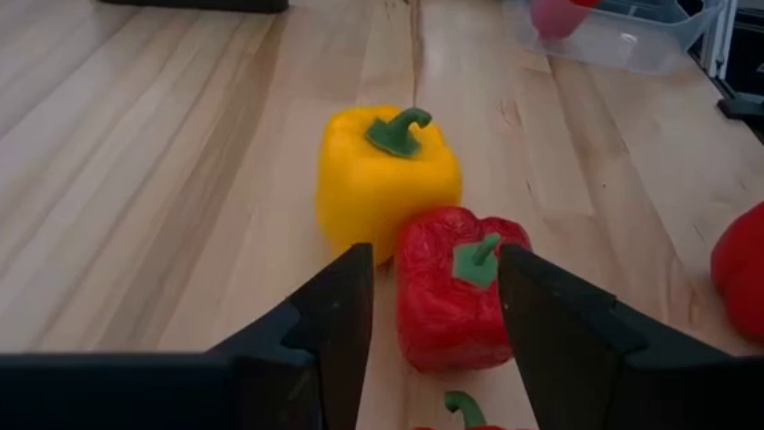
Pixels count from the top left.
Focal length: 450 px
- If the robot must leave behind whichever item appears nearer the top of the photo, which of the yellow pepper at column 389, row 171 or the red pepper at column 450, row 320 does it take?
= the red pepper
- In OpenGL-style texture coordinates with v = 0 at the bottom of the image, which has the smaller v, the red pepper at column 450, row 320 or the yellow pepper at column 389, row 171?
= the red pepper
